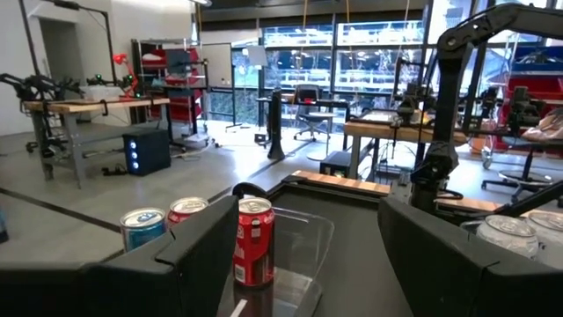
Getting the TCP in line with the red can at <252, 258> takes 2 in to the left and 8 in down.
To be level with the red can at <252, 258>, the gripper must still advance 9 in.
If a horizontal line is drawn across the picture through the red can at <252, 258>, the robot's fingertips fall above it.
